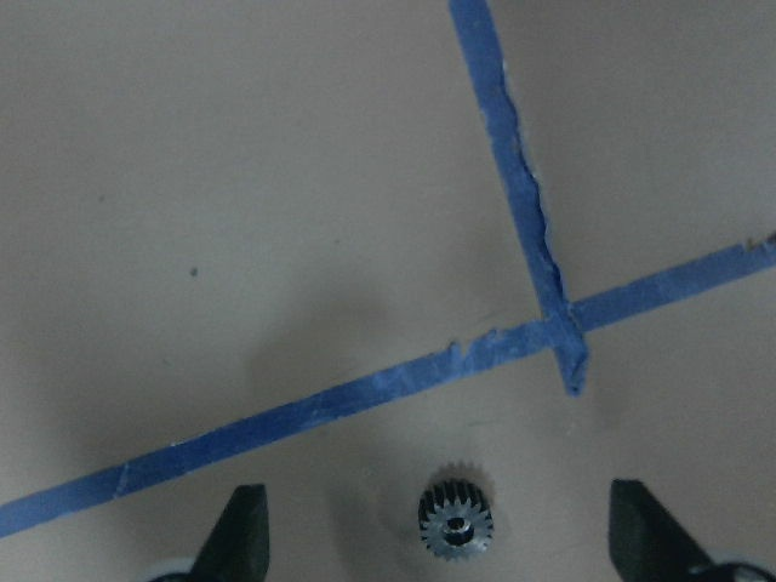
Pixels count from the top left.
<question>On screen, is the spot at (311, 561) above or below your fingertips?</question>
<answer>below</answer>
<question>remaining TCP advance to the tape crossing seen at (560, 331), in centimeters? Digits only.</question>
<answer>1.0</answer>
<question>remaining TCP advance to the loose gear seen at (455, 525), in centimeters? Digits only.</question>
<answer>0.8</answer>
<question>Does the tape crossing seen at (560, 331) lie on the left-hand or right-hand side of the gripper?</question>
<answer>right</answer>
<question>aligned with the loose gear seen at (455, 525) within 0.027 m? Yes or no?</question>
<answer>yes</answer>
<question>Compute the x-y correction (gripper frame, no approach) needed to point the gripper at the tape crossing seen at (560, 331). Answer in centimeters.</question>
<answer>right by 3.7 and up by 4.5</answer>
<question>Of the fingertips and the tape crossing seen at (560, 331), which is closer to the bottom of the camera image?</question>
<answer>the fingertips</answer>
